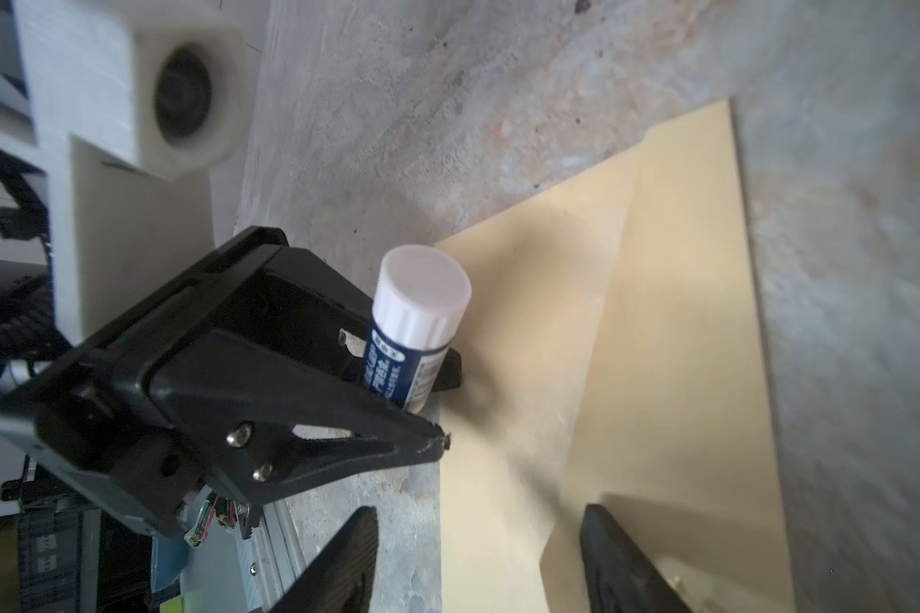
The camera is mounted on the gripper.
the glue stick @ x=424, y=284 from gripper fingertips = 6.3 cm
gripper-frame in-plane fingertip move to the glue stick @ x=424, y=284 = left 1.2 cm, up 5.7 cm
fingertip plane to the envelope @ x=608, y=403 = 1.5 cm
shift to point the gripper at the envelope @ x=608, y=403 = right 3.9 cm, up 2.7 cm
